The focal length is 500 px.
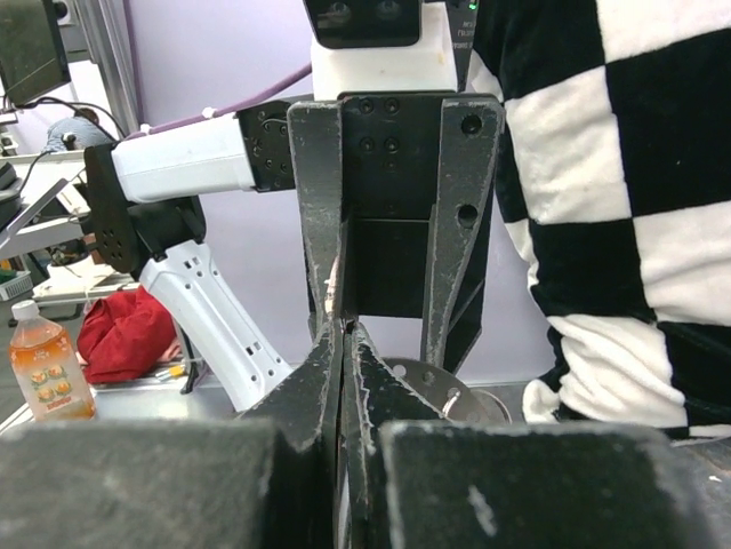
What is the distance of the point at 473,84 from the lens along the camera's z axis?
56.8 centimetres

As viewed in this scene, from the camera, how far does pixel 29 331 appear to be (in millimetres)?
680

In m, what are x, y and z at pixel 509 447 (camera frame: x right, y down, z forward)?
(0.009, 0.011, 0.033)

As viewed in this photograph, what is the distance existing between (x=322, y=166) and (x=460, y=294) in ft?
0.239

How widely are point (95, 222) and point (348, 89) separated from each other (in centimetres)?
35.4

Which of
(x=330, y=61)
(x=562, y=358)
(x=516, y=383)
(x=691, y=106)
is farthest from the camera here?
(x=516, y=383)

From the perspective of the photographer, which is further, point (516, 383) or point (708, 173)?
point (516, 383)

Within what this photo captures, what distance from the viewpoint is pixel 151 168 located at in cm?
40.6

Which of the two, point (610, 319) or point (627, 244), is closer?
point (627, 244)

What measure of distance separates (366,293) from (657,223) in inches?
15.11

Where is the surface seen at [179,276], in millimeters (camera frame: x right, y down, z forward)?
(-175, 2, 460)

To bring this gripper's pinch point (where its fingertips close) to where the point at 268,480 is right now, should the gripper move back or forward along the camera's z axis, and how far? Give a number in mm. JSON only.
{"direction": "back", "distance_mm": 115}

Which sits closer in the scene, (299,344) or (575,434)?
(575,434)

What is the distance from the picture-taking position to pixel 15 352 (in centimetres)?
66.0

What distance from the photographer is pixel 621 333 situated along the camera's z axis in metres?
0.556

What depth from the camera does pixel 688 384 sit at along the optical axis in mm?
532

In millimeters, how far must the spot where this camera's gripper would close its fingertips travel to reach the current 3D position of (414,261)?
80

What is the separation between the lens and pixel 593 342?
0.573 meters

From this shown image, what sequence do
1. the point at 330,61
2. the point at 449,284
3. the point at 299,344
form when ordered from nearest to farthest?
the point at 449,284 < the point at 330,61 < the point at 299,344

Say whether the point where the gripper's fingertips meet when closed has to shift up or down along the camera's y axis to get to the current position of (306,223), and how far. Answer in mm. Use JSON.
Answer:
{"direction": "up", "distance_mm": 37}

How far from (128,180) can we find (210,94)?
0.972 ft

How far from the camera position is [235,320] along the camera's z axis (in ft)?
1.571

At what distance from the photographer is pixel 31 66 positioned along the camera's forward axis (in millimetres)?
595

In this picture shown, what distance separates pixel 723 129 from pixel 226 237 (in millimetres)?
622

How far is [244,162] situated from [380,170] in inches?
6.58

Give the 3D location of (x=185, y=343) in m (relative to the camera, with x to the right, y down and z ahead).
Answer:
(-0.306, 0.117, 0.827)

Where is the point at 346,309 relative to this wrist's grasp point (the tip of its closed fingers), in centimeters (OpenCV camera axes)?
(-0.1, -0.4, 4.2)
